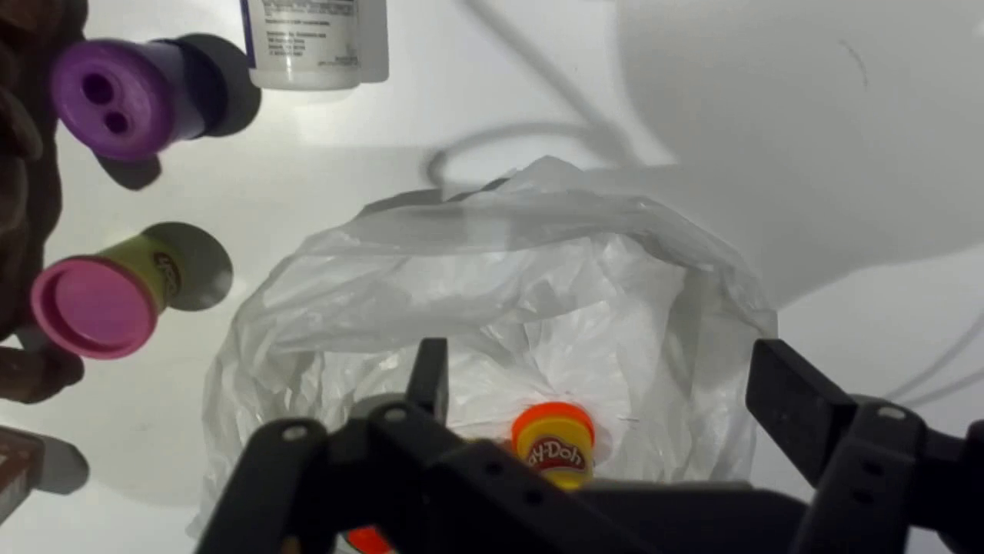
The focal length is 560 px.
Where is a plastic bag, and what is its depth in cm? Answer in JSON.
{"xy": [368, 285], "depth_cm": 26.9}
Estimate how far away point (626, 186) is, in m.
0.299
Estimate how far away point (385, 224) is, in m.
0.265
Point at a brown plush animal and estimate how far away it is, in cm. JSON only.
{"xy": [38, 196], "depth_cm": 28.6}
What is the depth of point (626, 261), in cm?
29.3
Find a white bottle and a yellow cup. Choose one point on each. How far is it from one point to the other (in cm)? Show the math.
White bottle: pixel (305, 42), depth ≈ 22.5 cm
Yellow cup: pixel (554, 443), depth ≈ 31.6 cm
Gap in the image plane ≈ 21.5 cm
Depth gap = 31.6 - 22.5 = 9.1 cm
Straight-line distance = sqrt(gap in the image plane^2 + depth gap^2) = sqrt(21.5^2 + 9.1^2) = 23.3 cm
